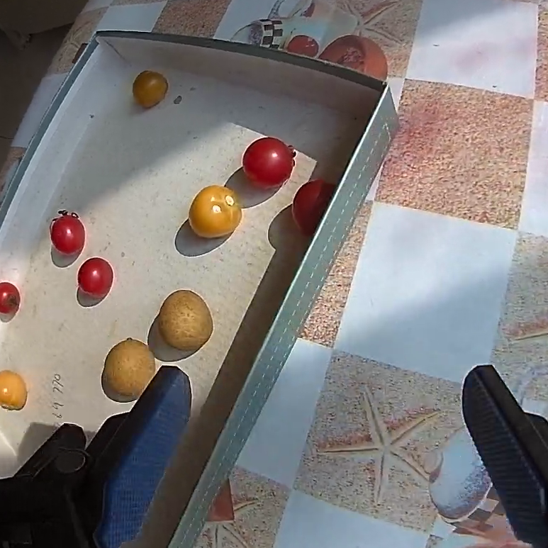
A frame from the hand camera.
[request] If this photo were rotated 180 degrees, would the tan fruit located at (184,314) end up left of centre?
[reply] no
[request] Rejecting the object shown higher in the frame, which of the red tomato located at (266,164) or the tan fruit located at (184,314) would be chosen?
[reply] the tan fruit
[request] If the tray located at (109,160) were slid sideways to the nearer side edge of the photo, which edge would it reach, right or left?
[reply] left
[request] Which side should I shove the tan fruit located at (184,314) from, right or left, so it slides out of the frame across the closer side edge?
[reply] right
